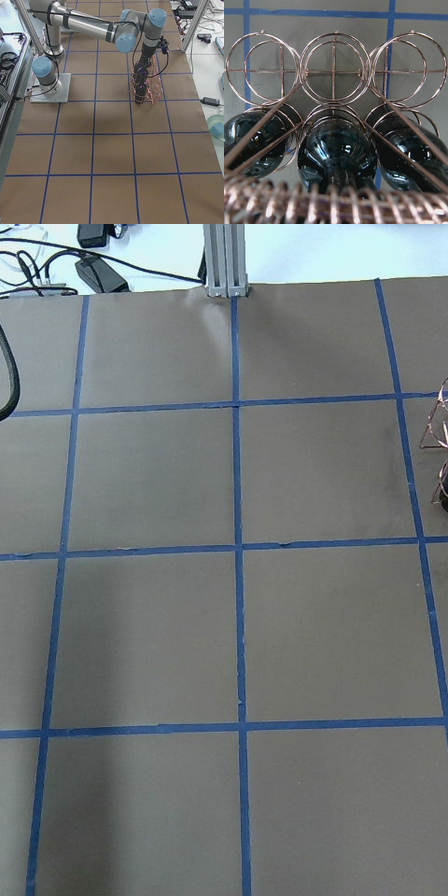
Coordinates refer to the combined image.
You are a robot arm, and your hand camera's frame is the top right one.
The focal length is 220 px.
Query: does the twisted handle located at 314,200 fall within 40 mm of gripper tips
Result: No
